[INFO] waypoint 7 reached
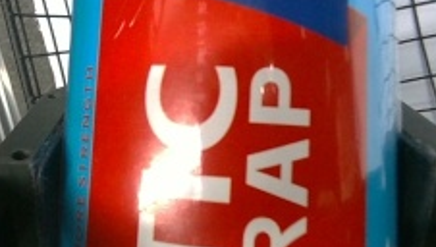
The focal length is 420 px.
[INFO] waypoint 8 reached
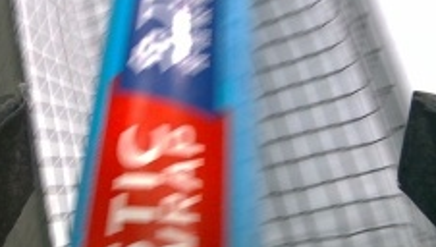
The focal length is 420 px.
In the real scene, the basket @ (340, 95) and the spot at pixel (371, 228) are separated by seven centimetres, point to point.
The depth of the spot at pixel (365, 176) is twenty-two centimetres.
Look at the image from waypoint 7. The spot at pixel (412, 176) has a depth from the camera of eight centimetres.
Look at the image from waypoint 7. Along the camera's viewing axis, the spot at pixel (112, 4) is six centimetres out.
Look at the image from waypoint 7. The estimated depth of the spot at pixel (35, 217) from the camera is seven centimetres.
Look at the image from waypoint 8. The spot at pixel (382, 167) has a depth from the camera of twenty-two centimetres.
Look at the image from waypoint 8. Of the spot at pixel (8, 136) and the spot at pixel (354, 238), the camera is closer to the spot at pixel (8, 136).
